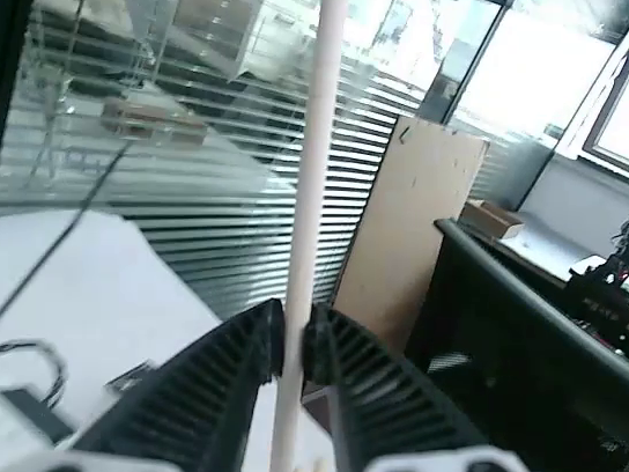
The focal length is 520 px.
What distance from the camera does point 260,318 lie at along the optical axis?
0.122 m

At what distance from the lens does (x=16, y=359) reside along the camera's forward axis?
1.446 feet

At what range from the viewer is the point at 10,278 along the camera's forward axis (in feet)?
1.721

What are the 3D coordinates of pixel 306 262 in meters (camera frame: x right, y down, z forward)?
(-0.002, 0.006, 0.128)

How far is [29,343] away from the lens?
462 mm

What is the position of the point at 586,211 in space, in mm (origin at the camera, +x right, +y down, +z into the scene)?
(1164, -107, 2237)

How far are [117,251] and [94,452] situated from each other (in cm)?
60.0

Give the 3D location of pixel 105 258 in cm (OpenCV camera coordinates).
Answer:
(-24.8, 2.7, 62.1)

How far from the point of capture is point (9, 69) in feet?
1.840

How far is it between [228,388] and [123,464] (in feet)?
0.084

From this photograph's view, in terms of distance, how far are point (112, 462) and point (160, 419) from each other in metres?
0.013

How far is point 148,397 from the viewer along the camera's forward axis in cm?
9.4

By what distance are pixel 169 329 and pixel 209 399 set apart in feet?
1.596

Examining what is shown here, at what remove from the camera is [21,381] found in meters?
0.424

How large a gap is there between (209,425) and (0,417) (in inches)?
15.01

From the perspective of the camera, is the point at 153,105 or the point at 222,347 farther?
the point at 153,105

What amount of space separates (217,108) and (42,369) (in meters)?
0.517

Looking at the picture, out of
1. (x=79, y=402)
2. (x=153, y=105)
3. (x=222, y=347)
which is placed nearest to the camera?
(x=222, y=347)

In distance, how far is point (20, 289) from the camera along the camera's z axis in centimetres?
51.7

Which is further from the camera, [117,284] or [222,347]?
[117,284]

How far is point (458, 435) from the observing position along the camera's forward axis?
0.087 metres

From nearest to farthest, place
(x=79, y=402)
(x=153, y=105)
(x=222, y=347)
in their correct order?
(x=222, y=347), (x=79, y=402), (x=153, y=105)
